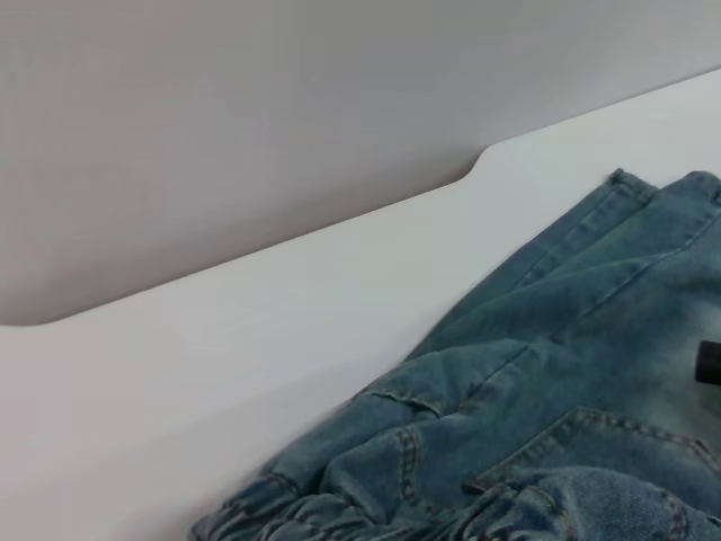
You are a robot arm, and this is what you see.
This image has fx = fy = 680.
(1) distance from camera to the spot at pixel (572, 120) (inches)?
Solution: around 23.4 inches
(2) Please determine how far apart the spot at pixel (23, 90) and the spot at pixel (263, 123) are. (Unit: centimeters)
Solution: around 13.2 centimeters
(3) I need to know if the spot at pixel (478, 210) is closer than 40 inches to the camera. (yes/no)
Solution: yes
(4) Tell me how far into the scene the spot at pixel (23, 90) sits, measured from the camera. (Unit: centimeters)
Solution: around 31.3 centimeters
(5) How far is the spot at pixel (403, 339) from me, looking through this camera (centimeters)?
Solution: around 41.8 centimeters
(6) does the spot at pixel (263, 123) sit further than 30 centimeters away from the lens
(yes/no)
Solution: yes
